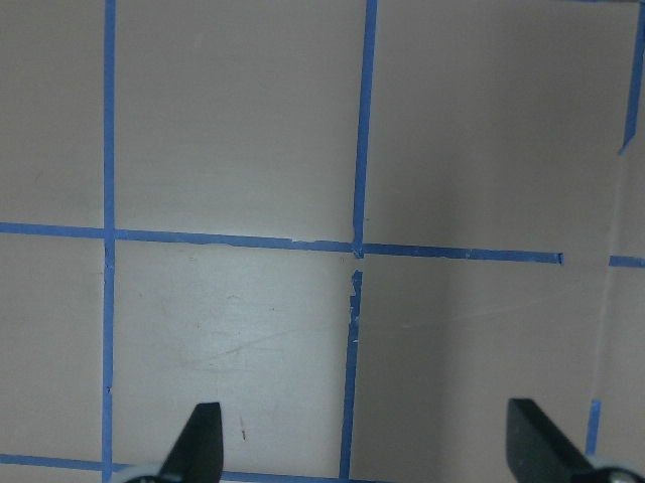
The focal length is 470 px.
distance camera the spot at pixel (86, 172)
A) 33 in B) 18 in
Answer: B
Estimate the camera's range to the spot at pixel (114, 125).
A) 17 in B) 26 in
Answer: A
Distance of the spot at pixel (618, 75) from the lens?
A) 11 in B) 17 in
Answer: B
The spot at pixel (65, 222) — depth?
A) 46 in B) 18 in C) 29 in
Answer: B
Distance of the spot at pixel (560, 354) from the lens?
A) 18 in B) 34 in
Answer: A
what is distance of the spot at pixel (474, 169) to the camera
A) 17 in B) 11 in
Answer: A
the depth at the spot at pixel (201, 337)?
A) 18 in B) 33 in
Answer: A
